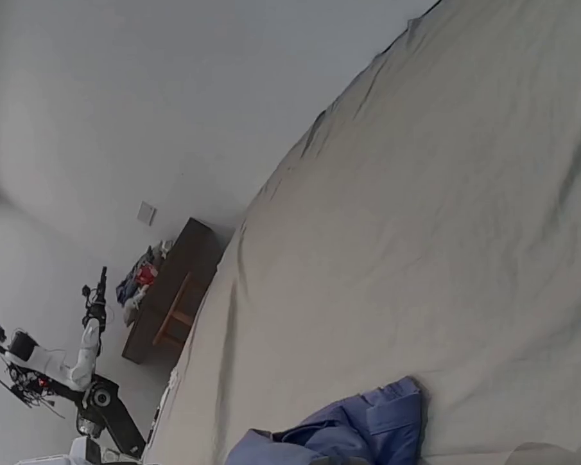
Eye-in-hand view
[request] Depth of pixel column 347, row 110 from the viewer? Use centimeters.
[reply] I'd estimate 103.3 centimetres.
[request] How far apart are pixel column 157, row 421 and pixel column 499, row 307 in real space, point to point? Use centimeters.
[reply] Approximately 116.1 centimetres.
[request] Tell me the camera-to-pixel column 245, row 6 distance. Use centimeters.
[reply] Roughly 117.9 centimetres from the viewpoint.
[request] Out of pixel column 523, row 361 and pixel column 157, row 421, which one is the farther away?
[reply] Pixel column 157, row 421 is further.
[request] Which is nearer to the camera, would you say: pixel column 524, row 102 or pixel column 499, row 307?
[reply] I'd say pixel column 499, row 307.
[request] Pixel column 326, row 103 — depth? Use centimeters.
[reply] Estimated at 137.6 centimetres.
